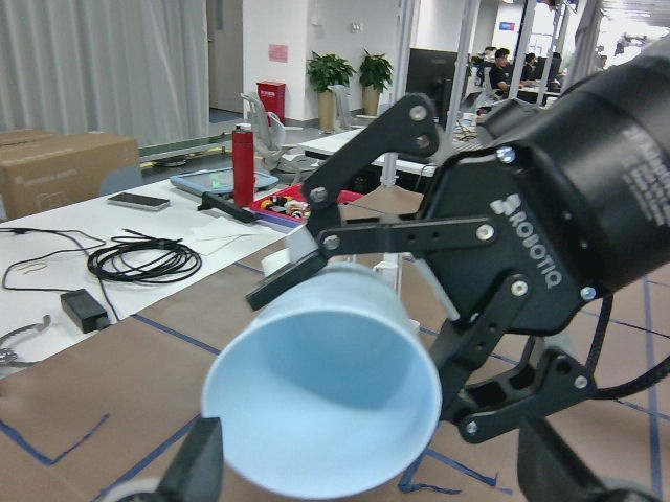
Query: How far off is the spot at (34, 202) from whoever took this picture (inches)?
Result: 102.5 inches
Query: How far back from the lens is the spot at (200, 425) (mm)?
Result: 138 millimetres
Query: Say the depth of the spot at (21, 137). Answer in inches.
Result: 117.6 inches
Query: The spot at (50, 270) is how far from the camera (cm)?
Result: 100.7 centimetres
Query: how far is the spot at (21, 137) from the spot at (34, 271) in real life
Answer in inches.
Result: 98.8 inches
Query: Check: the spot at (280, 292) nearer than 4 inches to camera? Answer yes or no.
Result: No
